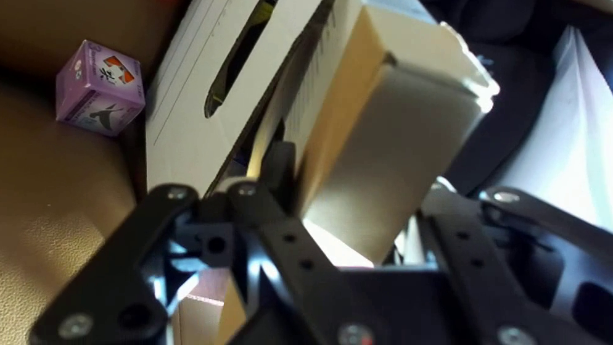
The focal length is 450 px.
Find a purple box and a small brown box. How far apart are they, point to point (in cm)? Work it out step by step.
Purple box: pixel (102, 92), depth ~ 41.0 cm
Small brown box: pixel (379, 147), depth ~ 11.3 cm
Gap in the image plane ~ 16.7 cm
Depth gap = 41.0 - 11.3 = 29.7 cm
Total distance = sqrt(gap in the image plane**2 + depth gap**2) = sqrt(16.7**2 + 29.7**2) = 34.1 cm
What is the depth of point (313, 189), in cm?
12.4
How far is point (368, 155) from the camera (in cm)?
11.4
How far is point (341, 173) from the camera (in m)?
0.118
